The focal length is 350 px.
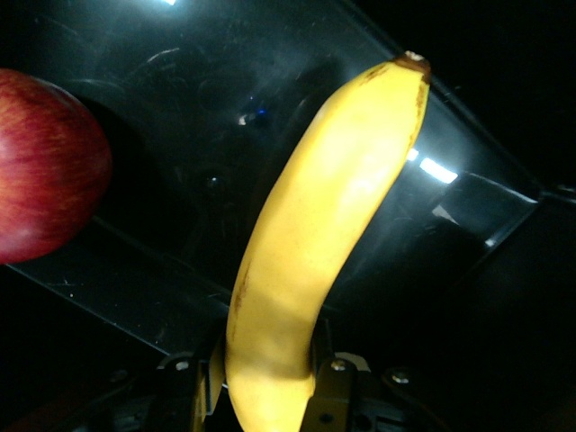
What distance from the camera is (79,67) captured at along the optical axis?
6.47 inches

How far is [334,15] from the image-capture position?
6.34 inches

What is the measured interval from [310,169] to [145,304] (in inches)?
5.84

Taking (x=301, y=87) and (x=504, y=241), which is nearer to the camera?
(x=301, y=87)

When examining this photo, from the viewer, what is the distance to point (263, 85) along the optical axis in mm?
170

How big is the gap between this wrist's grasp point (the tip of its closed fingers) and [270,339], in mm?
38

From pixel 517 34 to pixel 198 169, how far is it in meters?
0.14

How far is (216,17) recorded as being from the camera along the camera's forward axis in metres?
0.16

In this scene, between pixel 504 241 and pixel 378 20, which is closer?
pixel 378 20

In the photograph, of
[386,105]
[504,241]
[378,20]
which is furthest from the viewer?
[504,241]

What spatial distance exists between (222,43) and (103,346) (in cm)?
17.7

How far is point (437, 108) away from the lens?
178 mm

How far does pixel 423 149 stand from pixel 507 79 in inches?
2.11

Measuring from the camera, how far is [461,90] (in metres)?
0.17

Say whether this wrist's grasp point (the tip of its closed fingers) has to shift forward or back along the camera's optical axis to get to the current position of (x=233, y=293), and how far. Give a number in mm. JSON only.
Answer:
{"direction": "back", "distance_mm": 31}

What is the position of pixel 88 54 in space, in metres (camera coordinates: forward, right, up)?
(0.163, -0.095, 0.078)

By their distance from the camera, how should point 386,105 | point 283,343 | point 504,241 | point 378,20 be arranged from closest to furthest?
point 386,105 → point 283,343 → point 378,20 → point 504,241

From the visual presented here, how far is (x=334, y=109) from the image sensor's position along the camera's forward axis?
0.365ft

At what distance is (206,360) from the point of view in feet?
0.41

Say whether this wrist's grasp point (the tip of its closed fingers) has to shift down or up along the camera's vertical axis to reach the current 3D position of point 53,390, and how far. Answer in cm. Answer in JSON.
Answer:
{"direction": "down", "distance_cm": 2.0}

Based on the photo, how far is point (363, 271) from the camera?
0.681 feet

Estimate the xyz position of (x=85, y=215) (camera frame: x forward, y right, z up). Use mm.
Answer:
(139, -83, 2)

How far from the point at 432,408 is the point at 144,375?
0.298 ft

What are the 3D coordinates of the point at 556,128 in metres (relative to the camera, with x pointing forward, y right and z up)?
(0.144, 0.110, 0.038)

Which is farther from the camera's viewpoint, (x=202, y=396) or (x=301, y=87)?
(x=301, y=87)

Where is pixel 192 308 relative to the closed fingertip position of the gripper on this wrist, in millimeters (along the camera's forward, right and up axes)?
(45, -49, 9)
